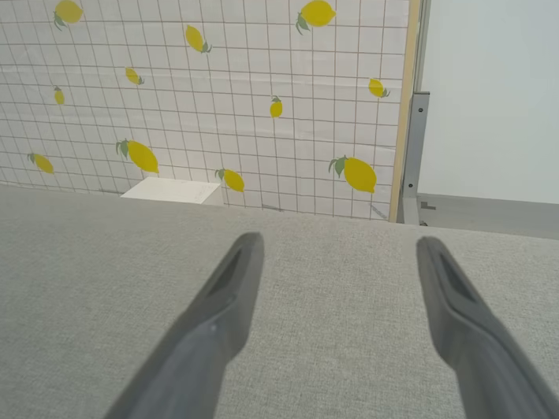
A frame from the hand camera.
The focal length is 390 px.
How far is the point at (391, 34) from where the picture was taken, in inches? 30.5 in
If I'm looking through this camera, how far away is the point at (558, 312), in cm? 30.6 cm
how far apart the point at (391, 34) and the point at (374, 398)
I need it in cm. 73.0 cm
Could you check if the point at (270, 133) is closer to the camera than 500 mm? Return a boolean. False
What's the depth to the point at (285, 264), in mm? 386 mm
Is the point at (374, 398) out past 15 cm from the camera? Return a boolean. True
